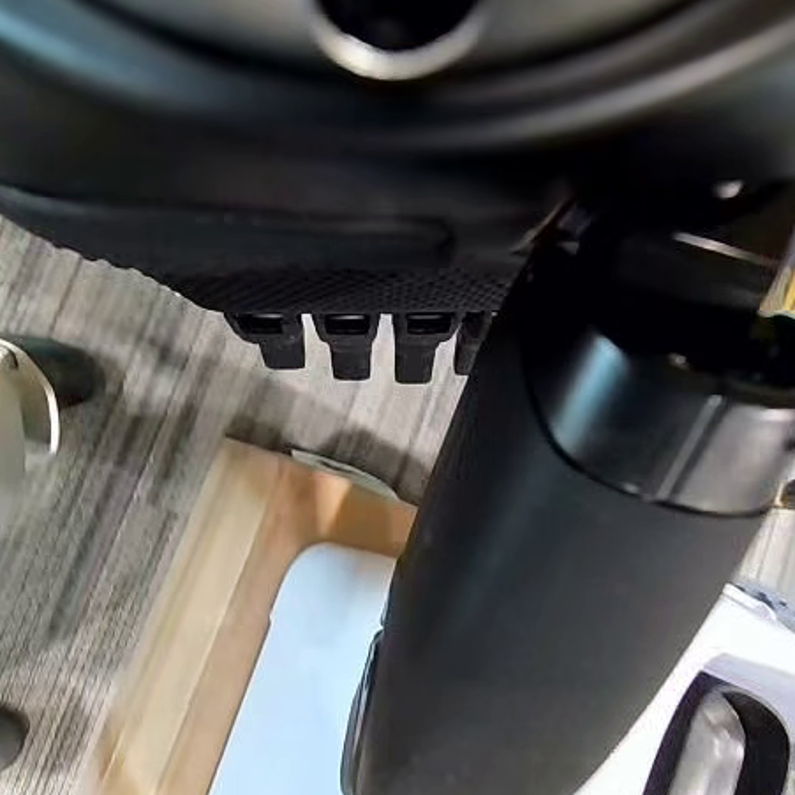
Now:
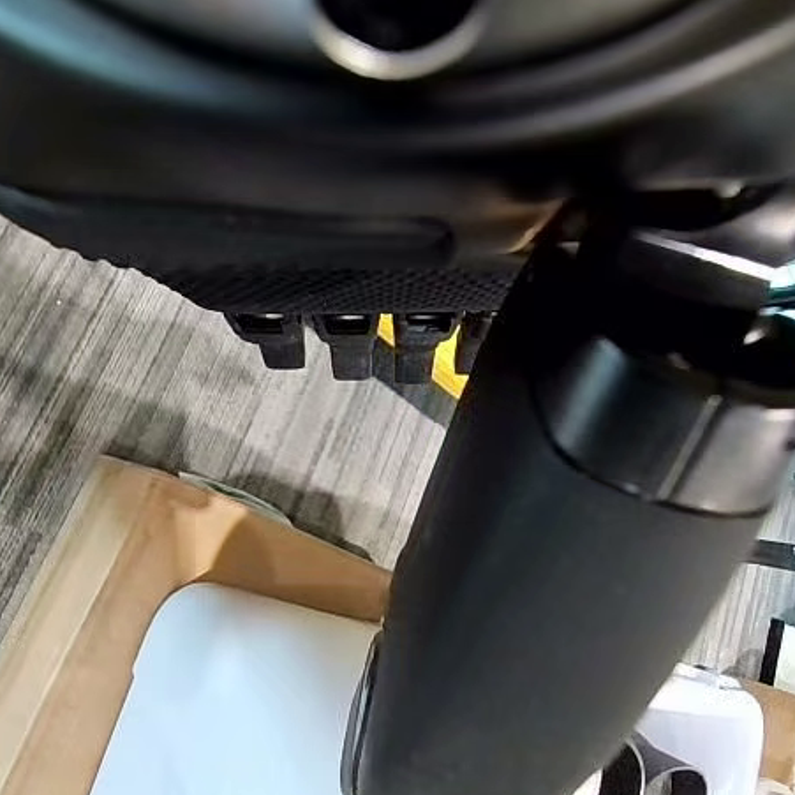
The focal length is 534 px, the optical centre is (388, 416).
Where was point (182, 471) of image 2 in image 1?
[294, 449]
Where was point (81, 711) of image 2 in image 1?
[233, 676]
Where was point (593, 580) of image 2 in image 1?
on the gripper
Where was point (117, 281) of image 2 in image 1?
hidden
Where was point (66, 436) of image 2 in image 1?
[192, 420]
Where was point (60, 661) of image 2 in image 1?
[210, 631]
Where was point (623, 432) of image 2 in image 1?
on the gripper
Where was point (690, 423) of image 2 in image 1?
on the gripper
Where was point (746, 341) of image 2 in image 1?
on the gripper
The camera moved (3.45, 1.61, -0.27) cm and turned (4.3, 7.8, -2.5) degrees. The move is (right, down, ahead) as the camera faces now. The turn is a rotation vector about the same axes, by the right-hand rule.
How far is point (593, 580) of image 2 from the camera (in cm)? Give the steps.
Match in image 1: it moves with the camera, so can't triangulate
Estimated depth ≈ 7.2 cm
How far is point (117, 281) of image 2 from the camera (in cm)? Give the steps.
Match in image 1: hidden, so can't triangulate
Estimated depth ≈ 52.2 cm
